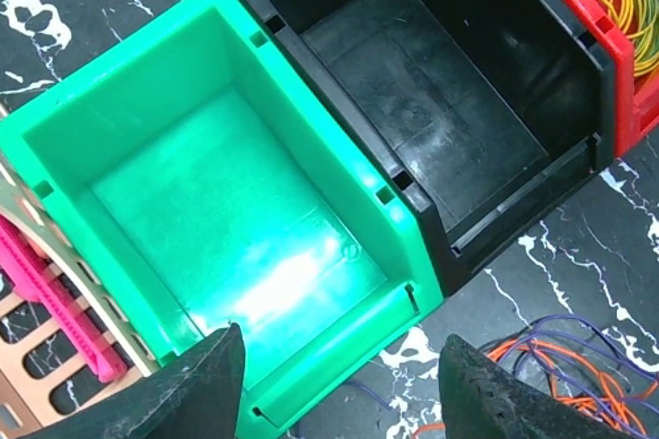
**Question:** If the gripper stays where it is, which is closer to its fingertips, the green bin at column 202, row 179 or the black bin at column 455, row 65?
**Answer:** the green bin

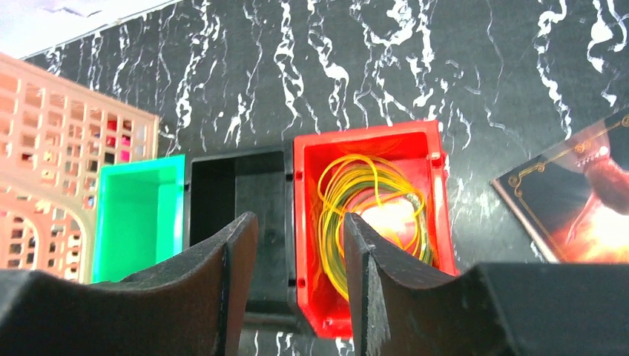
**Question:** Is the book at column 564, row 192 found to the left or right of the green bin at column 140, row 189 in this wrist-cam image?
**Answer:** right

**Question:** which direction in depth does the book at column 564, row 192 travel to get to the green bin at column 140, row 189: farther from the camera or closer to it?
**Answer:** farther

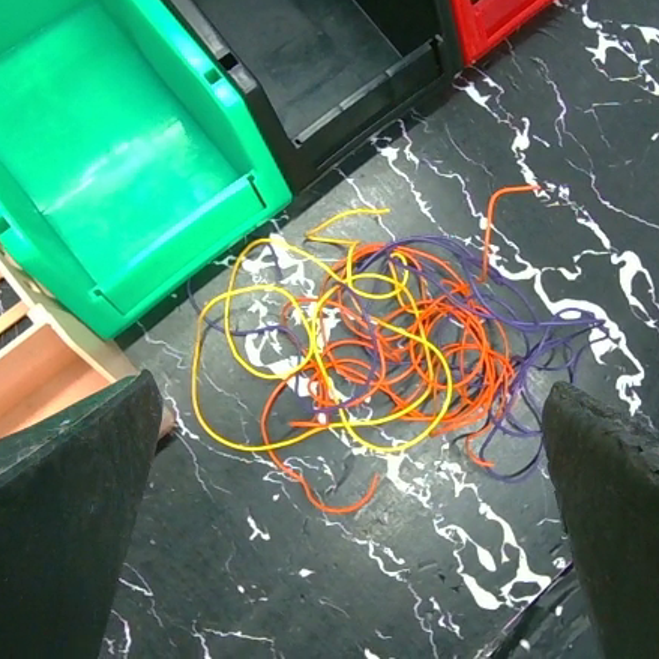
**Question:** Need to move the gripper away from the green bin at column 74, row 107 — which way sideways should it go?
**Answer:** right

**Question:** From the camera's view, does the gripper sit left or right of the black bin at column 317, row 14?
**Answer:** right

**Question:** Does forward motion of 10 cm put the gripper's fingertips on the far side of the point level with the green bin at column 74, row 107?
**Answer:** no

